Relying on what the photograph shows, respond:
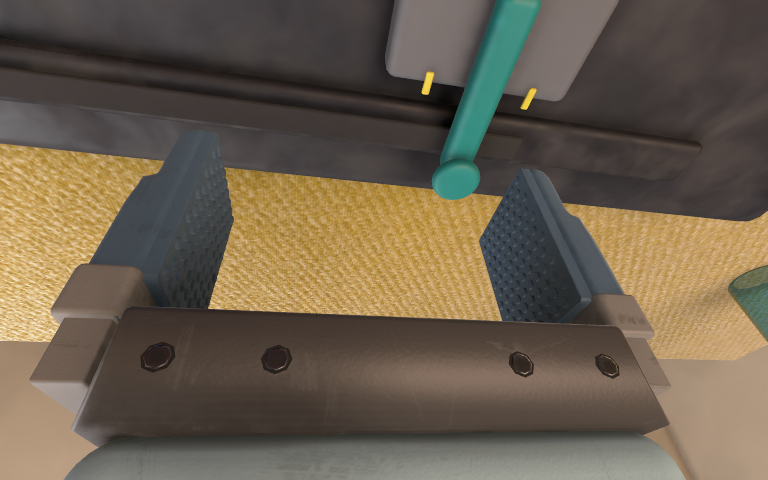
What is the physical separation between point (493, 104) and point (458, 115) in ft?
0.06

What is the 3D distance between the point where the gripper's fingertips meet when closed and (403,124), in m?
0.10

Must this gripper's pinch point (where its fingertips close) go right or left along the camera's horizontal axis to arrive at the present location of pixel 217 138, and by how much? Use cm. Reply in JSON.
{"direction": "left", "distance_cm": 4.3}

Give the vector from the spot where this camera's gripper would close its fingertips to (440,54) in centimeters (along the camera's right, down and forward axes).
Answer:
(3.2, -7.4, 5.0)

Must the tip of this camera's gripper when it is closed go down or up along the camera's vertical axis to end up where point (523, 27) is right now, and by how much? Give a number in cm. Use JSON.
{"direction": "up", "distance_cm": 7.6}

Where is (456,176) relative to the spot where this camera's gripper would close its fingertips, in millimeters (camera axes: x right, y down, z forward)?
(46, -20, 81)

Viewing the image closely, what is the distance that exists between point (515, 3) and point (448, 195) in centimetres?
10.0

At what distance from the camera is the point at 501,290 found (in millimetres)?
129

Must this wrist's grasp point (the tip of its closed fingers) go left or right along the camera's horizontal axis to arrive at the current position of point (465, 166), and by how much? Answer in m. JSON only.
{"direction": "right", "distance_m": 0.050}

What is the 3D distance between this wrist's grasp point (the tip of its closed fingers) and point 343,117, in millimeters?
93

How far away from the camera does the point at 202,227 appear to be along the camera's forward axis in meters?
0.10

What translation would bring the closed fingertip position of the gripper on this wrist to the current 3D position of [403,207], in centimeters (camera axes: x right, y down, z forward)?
(2.3, -1.5, 21.9)

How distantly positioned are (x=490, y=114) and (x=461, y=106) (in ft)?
0.05

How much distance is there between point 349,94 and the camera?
8.08 inches

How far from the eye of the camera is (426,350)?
0.07 meters

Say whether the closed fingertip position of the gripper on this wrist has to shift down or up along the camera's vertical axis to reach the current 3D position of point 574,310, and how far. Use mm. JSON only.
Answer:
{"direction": "down", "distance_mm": 34}

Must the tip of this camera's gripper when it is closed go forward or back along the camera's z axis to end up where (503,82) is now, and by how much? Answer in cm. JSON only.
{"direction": "forward", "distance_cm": 4.9}

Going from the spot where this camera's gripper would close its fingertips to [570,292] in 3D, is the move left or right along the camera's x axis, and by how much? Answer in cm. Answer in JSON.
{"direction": "right", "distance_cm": 5.2}

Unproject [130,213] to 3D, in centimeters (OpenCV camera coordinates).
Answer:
(-5.6, -0.6, 8.2)

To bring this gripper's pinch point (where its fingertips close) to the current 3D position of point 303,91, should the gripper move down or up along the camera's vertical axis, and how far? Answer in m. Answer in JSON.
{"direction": "up", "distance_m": 0.064}
